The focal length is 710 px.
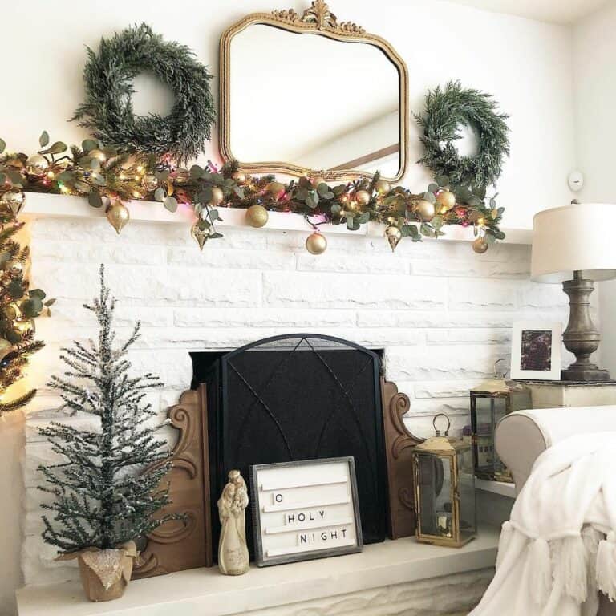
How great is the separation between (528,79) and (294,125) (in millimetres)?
1173

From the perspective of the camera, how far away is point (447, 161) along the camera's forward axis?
274cm

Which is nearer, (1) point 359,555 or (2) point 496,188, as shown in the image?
(1) point 359,555

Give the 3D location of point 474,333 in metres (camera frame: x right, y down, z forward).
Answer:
(0.65, 0.10, 2.75)

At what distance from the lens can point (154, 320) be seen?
2.25 m

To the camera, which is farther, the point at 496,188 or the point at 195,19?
the point at 496,188

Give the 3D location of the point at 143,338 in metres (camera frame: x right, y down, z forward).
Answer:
(-0.52, 0.09, 2.24)

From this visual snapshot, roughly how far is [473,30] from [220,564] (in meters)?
2.28

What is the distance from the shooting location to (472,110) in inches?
111

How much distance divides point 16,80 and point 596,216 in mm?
1948

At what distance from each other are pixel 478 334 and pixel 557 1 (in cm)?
143

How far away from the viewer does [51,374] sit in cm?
210

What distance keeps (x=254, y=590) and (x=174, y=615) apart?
0.23m

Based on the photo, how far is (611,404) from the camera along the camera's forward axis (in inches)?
97.8

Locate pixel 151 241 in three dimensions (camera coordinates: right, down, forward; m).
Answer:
(-0.50, -0.21, 2.26)

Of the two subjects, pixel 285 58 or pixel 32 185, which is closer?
pixel 32 185

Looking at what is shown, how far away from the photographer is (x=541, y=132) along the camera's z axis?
3.05m

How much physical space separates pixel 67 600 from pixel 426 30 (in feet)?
7.85

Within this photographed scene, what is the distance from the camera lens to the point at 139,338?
7.31ft

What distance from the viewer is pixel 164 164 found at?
7.52ft

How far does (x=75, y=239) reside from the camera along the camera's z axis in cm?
216
